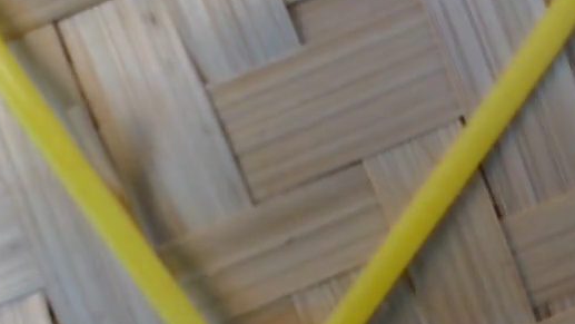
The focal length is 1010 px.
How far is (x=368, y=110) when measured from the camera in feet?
0.429

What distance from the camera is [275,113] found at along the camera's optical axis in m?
0.130

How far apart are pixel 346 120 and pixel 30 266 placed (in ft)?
0.149

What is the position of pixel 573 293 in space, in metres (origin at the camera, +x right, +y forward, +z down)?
(0.037, 0.134, 0.017)

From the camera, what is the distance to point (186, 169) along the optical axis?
13.0 cm

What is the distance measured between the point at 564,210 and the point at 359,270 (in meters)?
0.028

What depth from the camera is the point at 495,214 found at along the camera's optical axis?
132 millimetres

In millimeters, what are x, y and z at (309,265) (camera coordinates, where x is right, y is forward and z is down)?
(3, 130, 13)

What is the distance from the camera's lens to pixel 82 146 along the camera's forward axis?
5.14 inches

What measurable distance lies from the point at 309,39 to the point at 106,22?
2.6 cm

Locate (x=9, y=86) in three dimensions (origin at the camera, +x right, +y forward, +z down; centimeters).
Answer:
(-3.6, 12.8, -1.0)

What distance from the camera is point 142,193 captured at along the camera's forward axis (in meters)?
0.131

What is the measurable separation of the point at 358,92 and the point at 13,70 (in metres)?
0.044

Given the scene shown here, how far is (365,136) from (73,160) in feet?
0.123

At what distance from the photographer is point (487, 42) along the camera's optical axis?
131 millimetres

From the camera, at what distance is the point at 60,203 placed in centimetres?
13.0

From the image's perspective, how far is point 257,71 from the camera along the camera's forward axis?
130 millimetres
